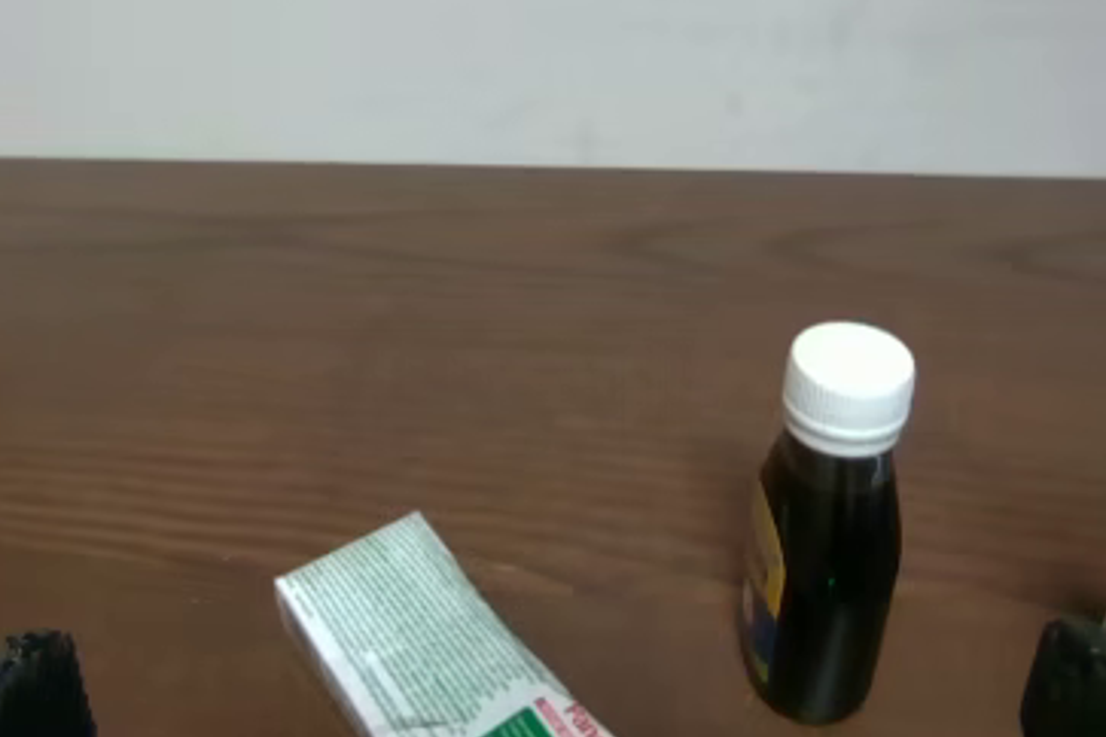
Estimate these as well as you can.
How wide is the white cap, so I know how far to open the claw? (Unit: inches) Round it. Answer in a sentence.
The width of the white cap is 1 inch.
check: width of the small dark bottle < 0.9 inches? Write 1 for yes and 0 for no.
0
